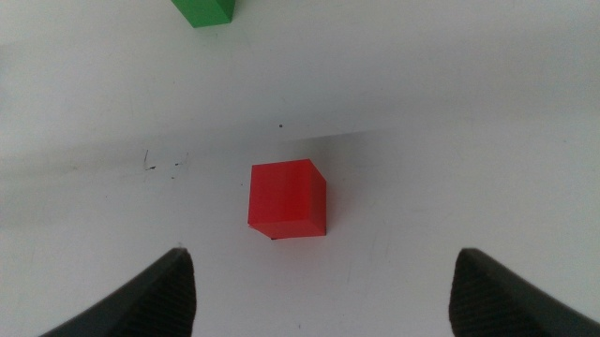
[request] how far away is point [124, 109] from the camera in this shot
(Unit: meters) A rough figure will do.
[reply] 0.49 meters
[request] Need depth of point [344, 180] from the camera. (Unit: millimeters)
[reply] 378 millimeters
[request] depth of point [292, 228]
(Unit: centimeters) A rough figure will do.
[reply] 33 centimeters
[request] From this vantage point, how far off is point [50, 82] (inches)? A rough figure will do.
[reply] 21 inches
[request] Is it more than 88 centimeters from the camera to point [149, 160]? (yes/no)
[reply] No
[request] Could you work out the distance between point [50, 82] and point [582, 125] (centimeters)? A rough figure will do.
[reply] 58 centimeters
